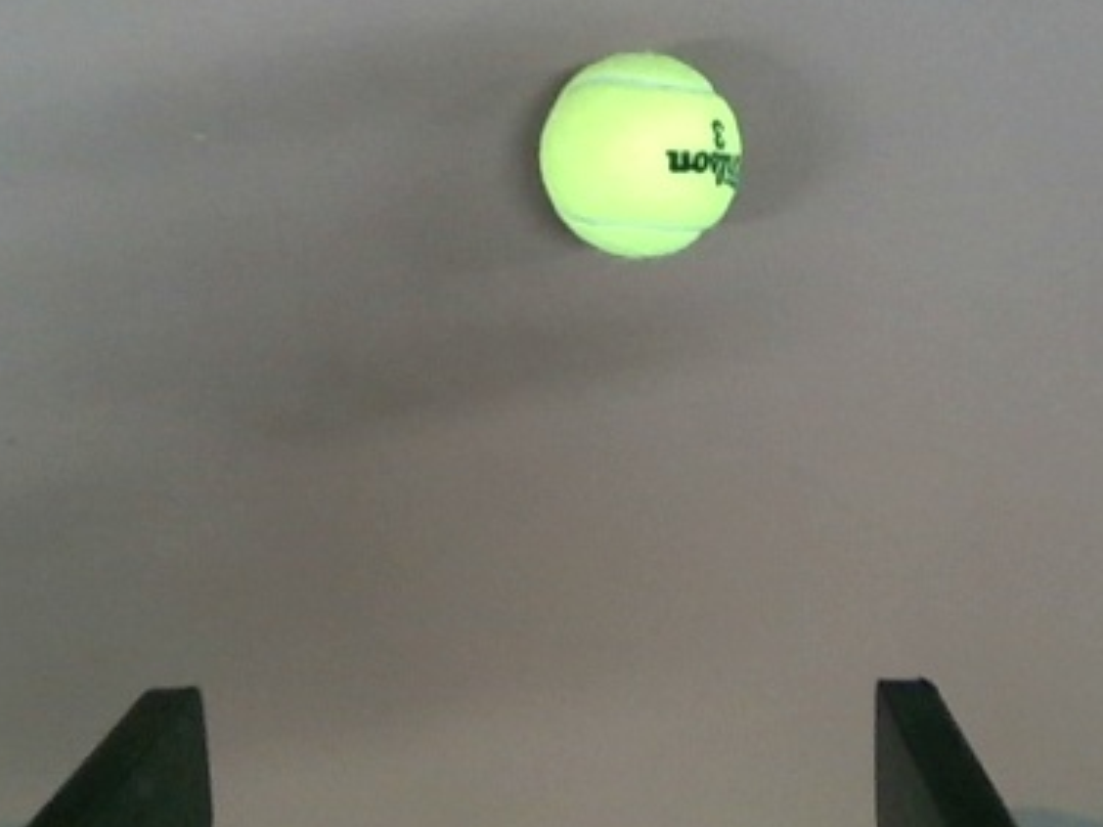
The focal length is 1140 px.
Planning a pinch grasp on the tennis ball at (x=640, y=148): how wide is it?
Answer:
around 6.6 cm
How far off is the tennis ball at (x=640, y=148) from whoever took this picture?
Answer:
around 36.1 cm
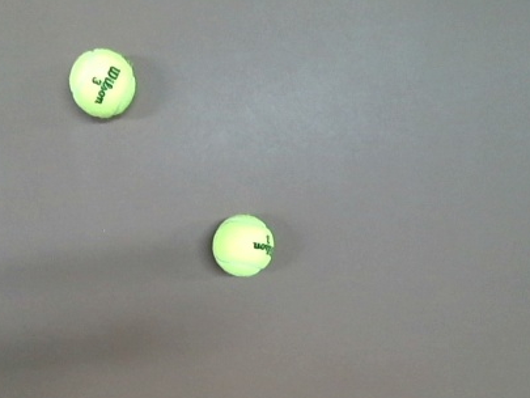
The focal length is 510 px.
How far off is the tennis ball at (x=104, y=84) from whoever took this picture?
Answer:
around 50.9 cm
